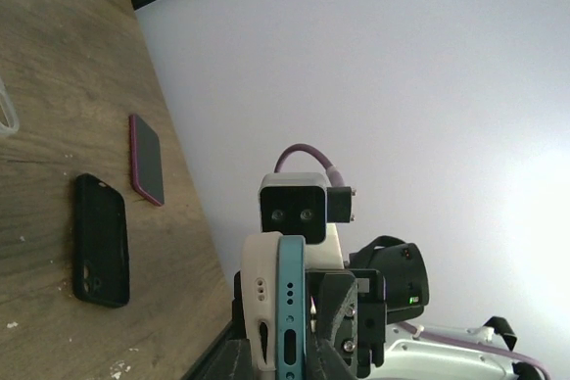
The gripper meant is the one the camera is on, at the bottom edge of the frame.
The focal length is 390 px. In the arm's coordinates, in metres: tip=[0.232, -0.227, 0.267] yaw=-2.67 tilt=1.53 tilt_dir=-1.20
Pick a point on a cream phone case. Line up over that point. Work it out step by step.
Cream phone case: pixel (261, 327)
Going straight down, the gripper lands at: (278, 362)
Offset right in the picture ≈ -0.006 m
Offset up in the picture ≈ 0.009 m
Picture right, in the arm's axes = (cos(yaw), sin(yaw)) = (cos(-2.67), sin(-2.67)) = (-0.891, -0.454)
Picture up, in the arm's axes = (-sin(yaw), cos(yaw)) = (0.454, -0.891)
Move = offset right × picture right + offset up × picture up = -0.006 × (-0.891, -0.454) + 0.009 × (0.454, -0.891) = (0.009, -0.005) m
New position = tip + move = (0.232, -0.227) + (0.009, -0.005) = (0.241, -0.232) m
Length of the move = √(0.009² + (-0.005)²) = 0.010 m
Lined up before the move (within 0.02 m)? 0.010 < 0.02, so yes
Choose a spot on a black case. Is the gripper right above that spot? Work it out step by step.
Black case: pixel (102, 241)
Going straight down, the gripper lands at: (278, 362)
Offset right in the picture ≈ 0.079 m (as if seen from straight overhead; perspective puts the point's pixel left of the landing spot)
Offset up in the picture ≈ 0.302 m
Picture right, in the arm's axes = (cos(yaw), sin(yaw)) = (cos(-2.67), sin(-2.67)) = (-0.891, -0.454)
Picture up, in the arm's axes = (-sin(yaw), cos(yaw)) = (0.454, -0.891)
Move = offset right × picture right + offset up × picture up = 0.079 × (-0.891, -0.454) + 0.302 × (0.454, -0.891) = (0.067, -0.305) m
New position = tip + move = (0.232, -0.227) + (0.067, -0.305) = (0.299, -0.532) m
Length of the move = √(0.067² + (-0.305)²) = 0.312 m
Lined up (within 0.02 m)? 0.312 ≥ 0.02, so no
